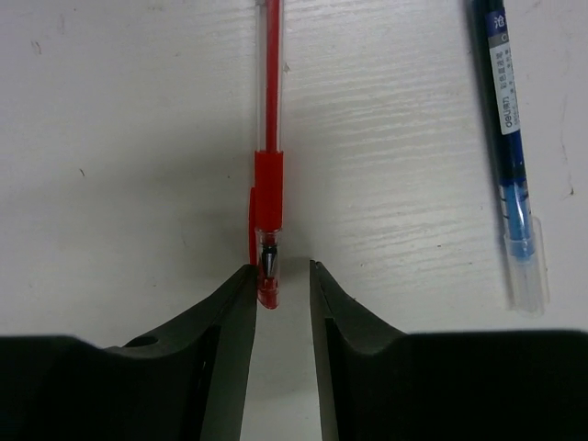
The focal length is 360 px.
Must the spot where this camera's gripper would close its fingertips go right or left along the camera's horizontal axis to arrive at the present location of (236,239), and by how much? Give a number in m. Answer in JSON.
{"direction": "left", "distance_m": 0.019}

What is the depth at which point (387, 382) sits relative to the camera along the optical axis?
0.04 meters

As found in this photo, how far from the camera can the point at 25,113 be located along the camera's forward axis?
0.428 feet

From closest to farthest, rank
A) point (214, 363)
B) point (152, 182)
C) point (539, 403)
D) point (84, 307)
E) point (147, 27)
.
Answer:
point (539, 403) < point (214, 363) < point (147, 27) < point (152, 182) < point (84, 307)

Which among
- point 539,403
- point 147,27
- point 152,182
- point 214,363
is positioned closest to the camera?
point 539,403

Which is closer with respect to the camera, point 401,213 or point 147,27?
point 147,27

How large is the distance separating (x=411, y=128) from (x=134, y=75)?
10.2 centimetres

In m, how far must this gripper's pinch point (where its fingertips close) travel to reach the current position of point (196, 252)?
0.04

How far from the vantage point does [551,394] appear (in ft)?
0.10

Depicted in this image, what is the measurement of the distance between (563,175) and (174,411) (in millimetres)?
162

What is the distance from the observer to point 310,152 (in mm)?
139

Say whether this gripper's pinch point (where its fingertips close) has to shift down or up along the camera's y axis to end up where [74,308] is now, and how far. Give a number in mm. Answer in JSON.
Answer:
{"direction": "down", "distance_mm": 19}

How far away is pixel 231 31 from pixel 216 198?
6.0cm

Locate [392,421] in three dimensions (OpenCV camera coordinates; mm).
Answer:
(10, 19, 35)

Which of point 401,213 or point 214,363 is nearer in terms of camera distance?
point 214,363

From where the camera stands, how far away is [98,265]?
154mm

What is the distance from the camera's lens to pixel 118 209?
14.5 centimetres

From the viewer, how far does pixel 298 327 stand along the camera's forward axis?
0.555 ft

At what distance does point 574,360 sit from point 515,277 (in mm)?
150

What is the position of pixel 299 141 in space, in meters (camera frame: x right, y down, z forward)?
(0.001, -0.031, 0.137)

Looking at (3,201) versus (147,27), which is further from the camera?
(3,201)

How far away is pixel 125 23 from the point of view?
12.0 cm

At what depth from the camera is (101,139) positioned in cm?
13.5

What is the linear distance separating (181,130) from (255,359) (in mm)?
111

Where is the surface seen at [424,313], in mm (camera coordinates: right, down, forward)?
(60, 42, 168)

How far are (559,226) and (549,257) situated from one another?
0.01m

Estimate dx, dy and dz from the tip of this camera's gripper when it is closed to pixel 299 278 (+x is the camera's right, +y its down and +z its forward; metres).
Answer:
(0.007, 0.005, 0.010)
